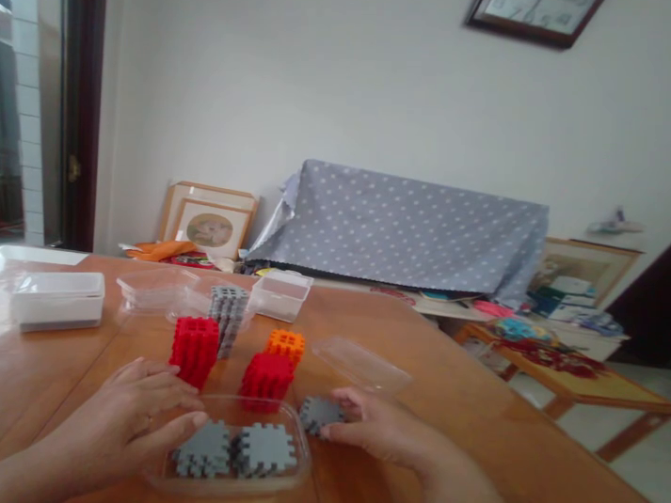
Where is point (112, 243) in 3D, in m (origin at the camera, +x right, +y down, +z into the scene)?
(-1.372, -0.066, 1.573)

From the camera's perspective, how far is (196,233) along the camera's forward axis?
155.5cm

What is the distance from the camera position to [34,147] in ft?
3.44

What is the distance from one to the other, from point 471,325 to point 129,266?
171.1 cm

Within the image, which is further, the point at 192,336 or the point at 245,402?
the point at 245,402

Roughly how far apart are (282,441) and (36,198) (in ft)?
5.48

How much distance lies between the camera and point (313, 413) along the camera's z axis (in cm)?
39.1

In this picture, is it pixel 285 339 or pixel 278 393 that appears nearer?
pixel 278 393

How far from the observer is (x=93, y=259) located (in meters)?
0.68

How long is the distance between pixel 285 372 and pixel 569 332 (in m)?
2.22

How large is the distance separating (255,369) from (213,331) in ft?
0.29

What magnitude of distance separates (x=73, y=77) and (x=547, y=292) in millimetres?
3071

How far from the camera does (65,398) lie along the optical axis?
0.29 meters

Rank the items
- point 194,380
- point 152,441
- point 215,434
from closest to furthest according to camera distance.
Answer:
1. point 152,441
2. point 215,434
3. point 194,380

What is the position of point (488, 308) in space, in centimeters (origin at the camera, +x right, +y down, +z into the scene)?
(82.3, 44.1, 199.3)

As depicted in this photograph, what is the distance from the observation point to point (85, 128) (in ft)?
3.46

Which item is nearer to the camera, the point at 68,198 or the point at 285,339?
the point at 285,339

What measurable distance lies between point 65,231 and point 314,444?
5.162ft

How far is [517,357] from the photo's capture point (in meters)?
1.54

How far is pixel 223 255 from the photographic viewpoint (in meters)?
1.51

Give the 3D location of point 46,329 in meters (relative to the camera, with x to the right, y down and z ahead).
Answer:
(-0.486, 0.176, 0.399)

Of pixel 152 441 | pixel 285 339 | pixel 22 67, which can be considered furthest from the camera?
pixel 22 67

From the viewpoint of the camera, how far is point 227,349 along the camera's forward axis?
0.47m
